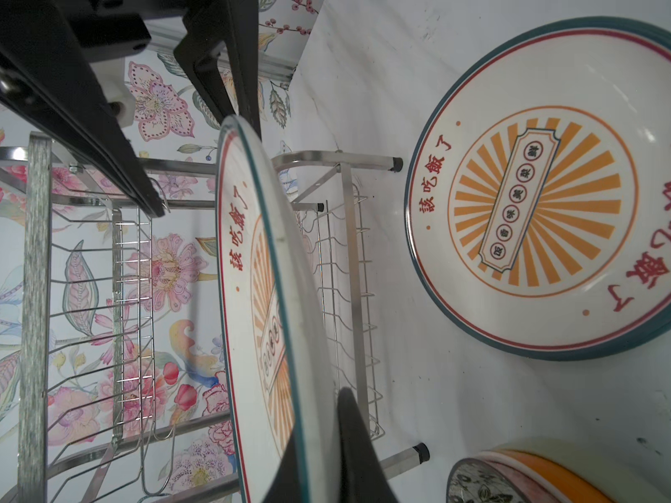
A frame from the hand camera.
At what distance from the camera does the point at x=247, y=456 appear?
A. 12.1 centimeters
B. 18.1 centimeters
B
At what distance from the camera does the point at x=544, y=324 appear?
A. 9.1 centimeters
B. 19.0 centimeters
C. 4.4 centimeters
B
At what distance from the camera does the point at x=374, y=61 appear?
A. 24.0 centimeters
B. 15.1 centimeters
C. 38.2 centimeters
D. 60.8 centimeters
C
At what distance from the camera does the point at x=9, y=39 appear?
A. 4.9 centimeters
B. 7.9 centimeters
B
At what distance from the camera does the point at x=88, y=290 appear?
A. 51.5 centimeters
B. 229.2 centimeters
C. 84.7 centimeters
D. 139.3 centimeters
A
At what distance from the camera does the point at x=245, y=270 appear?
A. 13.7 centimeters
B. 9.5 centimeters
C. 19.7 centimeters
C
